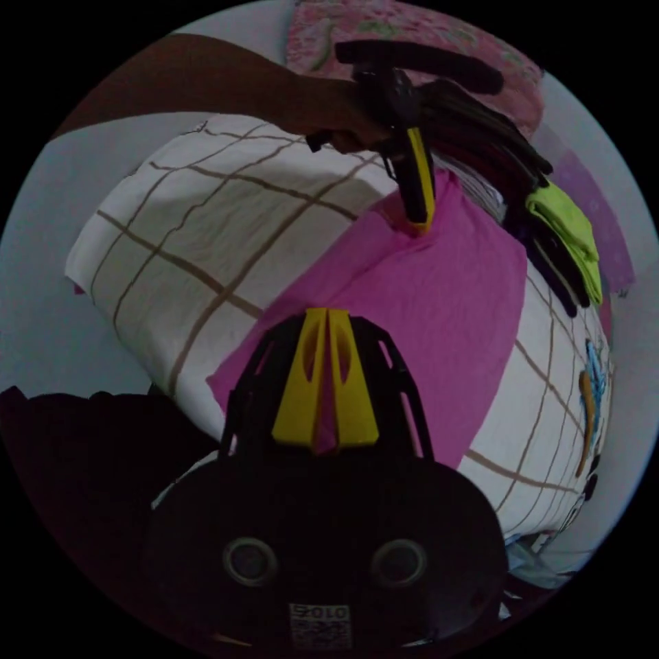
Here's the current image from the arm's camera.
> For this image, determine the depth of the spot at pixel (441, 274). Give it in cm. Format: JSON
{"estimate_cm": 28}
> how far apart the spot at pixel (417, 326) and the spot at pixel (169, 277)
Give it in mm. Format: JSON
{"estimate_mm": 423}
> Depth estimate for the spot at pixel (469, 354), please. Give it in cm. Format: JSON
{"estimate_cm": 26}
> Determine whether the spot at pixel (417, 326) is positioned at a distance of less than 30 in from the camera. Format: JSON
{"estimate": true}
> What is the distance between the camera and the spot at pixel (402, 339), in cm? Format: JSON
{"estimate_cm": 25}
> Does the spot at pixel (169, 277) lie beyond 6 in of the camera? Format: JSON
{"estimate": true}
